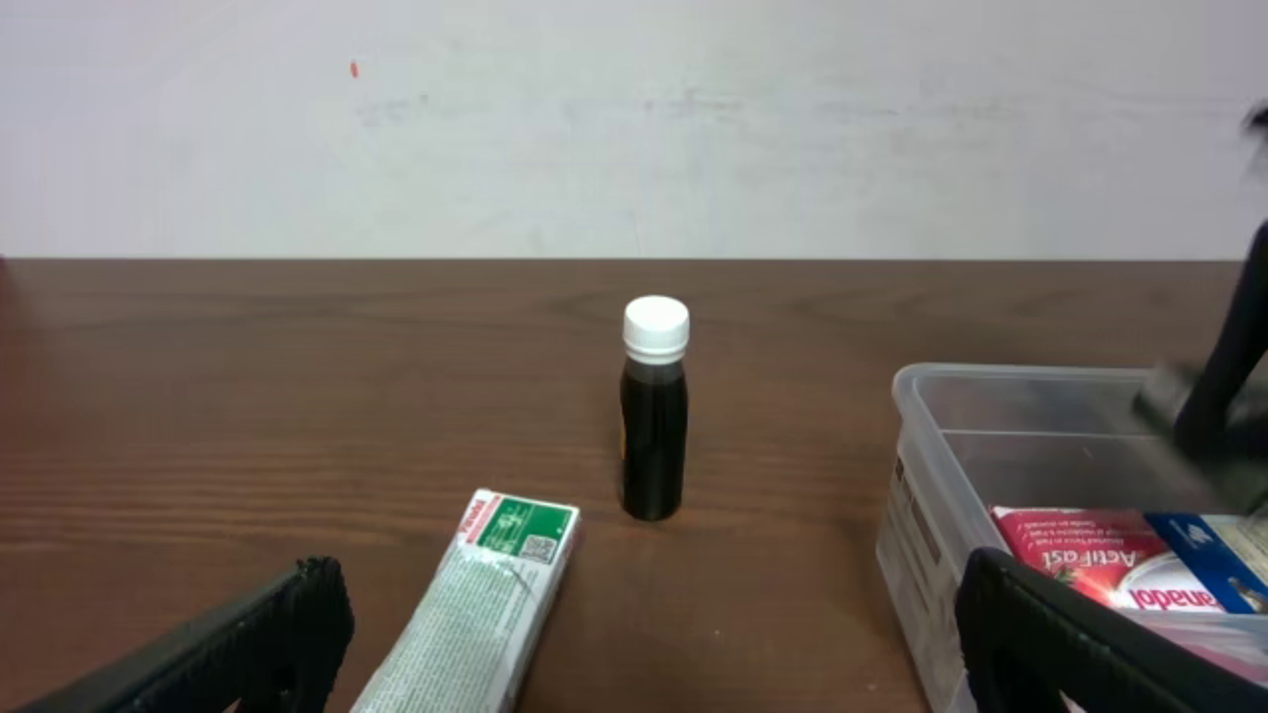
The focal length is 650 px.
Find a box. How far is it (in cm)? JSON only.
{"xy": [456, 664], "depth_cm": 23.1}
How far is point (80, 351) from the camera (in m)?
0.46
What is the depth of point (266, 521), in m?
0.33
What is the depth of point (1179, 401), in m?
0.23
